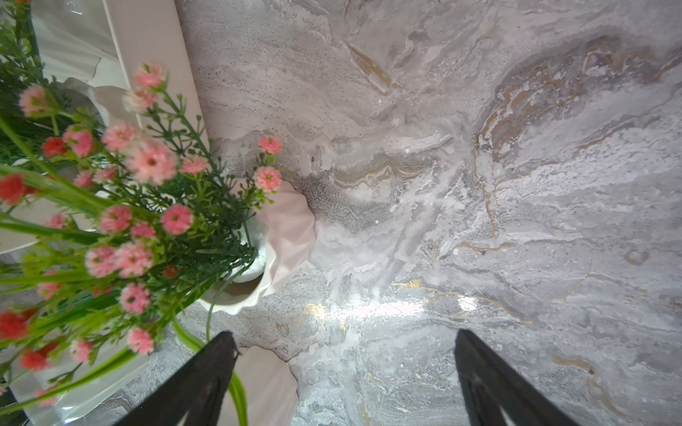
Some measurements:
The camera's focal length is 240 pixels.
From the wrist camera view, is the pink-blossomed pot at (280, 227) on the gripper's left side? yes
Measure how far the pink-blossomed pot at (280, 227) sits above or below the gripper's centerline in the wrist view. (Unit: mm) up: 4
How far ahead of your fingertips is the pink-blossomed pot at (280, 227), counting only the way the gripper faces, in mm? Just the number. 80
